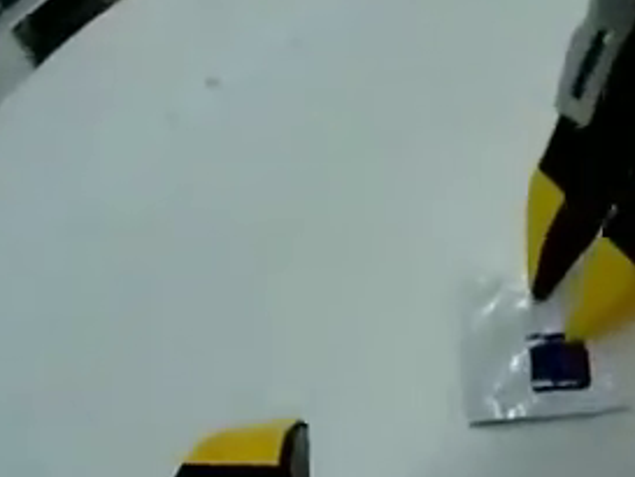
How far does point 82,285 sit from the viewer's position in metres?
0.297

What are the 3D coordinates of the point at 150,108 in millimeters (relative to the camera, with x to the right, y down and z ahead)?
(-154, -107, 408)

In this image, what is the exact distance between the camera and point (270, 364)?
0.681 feet

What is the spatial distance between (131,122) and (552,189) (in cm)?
36.3

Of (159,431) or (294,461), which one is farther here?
(159,431)

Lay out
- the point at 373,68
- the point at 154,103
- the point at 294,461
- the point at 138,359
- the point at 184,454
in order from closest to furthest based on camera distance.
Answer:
1. the point at 294,461
2. the point at 184,454
3. the point at 138,359
4. the point at 373,68
5. the point at 154,103

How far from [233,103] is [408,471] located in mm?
277

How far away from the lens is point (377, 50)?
1.078 feet

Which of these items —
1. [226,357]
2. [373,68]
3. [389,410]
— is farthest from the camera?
[373,68]

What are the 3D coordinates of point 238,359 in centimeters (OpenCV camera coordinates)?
(-3.8, 5.3, 21.6)

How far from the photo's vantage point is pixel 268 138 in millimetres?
307

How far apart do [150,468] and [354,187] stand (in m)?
0.171

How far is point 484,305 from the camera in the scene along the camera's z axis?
0.183 meters

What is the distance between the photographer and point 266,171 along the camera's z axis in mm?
287

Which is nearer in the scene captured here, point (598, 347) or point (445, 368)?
point (598, 347)

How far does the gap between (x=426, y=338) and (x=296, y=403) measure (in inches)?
2.33

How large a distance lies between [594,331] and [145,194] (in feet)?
0.936

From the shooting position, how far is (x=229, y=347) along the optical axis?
222mm

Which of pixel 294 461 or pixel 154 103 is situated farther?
pixel 154 103

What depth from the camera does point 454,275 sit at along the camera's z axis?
0.197m

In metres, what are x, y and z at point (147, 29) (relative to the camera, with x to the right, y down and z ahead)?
(-0.238, -0.252, 0.571)

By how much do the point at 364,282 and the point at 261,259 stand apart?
0.193 feet

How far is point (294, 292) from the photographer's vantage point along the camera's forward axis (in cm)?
22.6
